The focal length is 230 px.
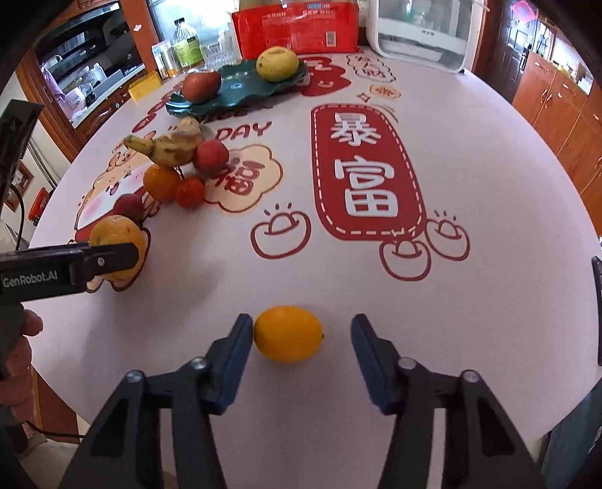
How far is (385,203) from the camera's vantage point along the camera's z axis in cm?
17.1

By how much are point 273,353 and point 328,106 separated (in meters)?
0.284

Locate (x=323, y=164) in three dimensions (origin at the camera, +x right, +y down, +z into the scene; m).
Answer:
(0.019, -0.085, 0.195)

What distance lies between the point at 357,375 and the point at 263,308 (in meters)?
0.073

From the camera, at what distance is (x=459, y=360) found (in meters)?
0.115

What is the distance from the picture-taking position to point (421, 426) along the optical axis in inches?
1.74

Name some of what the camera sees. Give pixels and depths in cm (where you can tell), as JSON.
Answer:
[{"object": "round table", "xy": [470, 169], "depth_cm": 18.7}, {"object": "small lemon", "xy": [288, 333], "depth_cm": 11.2}, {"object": "white appliance", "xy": [421, 32]}, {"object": "red bag", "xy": [295, 28]}]

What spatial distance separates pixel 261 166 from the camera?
0.201 meters

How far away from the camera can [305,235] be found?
0.538 ft

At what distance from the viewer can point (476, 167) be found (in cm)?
18.8

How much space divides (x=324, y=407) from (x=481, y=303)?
5.19 inches

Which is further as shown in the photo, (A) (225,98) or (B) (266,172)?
(A) (225,98)

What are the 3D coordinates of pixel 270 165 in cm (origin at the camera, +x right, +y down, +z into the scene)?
(-2.9, -8.7, 20.1)

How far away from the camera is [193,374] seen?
0.215 ft

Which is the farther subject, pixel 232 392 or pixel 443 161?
pixel 443 161

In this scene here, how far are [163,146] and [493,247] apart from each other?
11.28 inches

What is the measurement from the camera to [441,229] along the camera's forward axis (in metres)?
0.158

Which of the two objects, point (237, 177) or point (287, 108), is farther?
point (287, 108)
